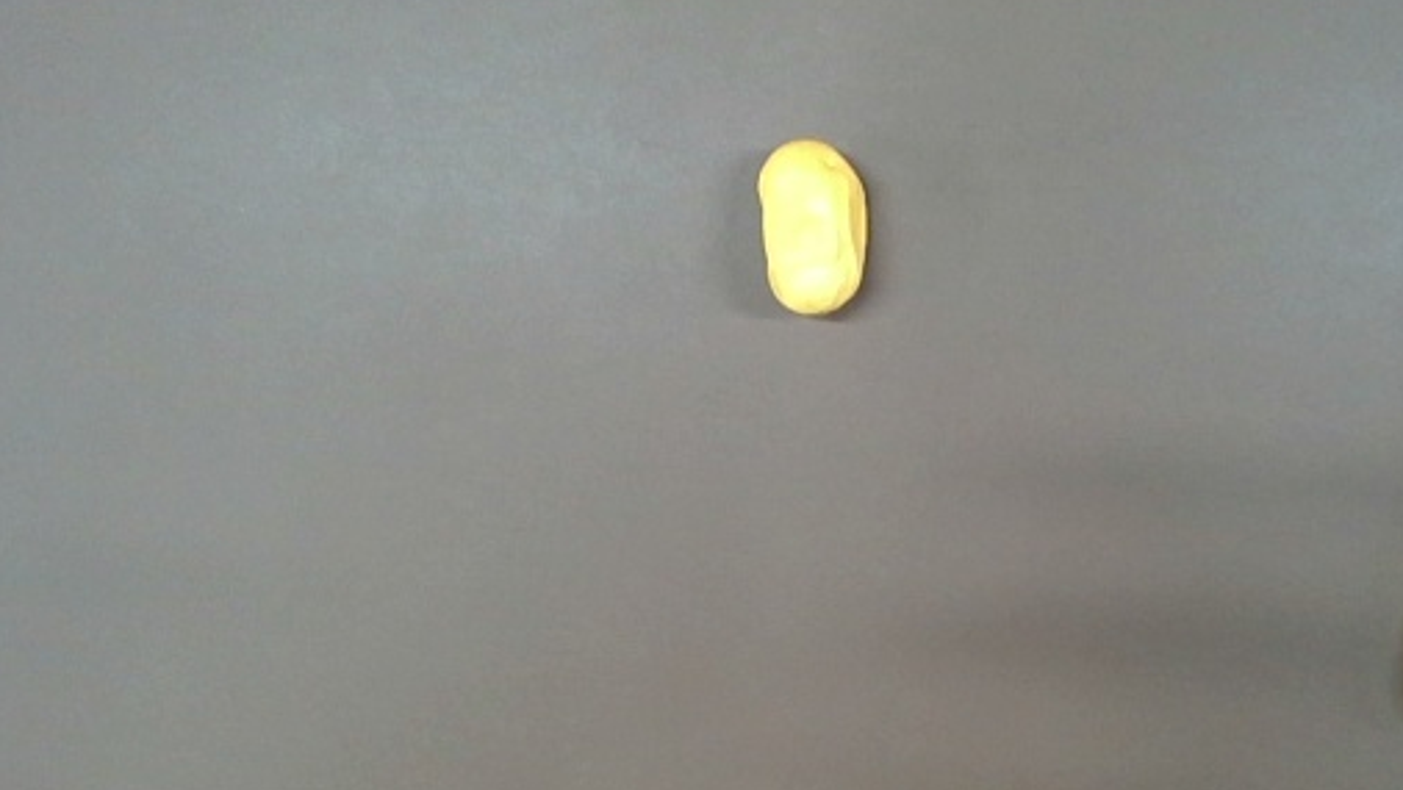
Give me the width of the potato at [813, 231], please. Report lengths in cm.
Answer: 5.9 cm
How long is the potato at [813, 231], as best you can tell? Report lengths in cm.
Answer: 9.3 cm
